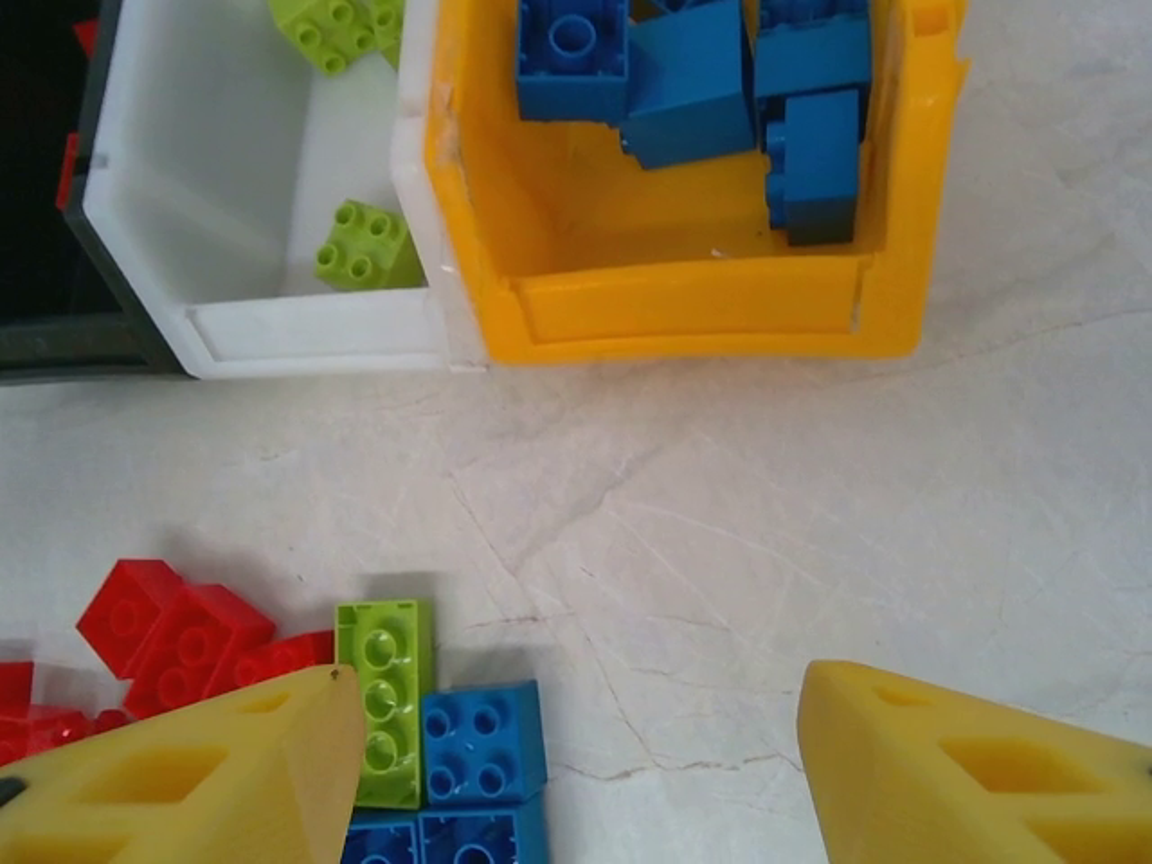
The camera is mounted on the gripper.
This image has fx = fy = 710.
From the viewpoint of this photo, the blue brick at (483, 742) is 20.8 cm away.
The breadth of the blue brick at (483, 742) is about 3.6 cm.
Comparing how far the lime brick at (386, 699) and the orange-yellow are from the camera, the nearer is the orange-yellow.
